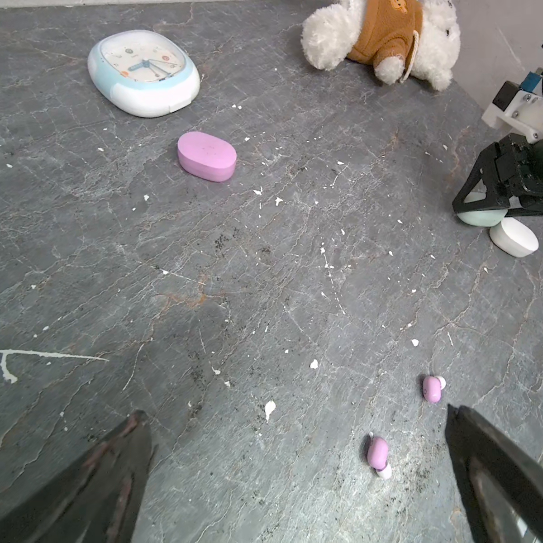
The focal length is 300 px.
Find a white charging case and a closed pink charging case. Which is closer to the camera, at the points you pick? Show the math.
White charging case: at (513, 238), depth ≈ 40.0 cm
Closed pink charging case: at (207, 156), depth ≈ 31.0 cm
Compare the depths: 31.0 < 40.0
Answer: closed pink charging case
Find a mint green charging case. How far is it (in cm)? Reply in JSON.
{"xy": [481, 217], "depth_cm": 39.1}
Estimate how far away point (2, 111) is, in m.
0.294
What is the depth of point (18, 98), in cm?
30.5
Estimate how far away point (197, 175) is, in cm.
31.8
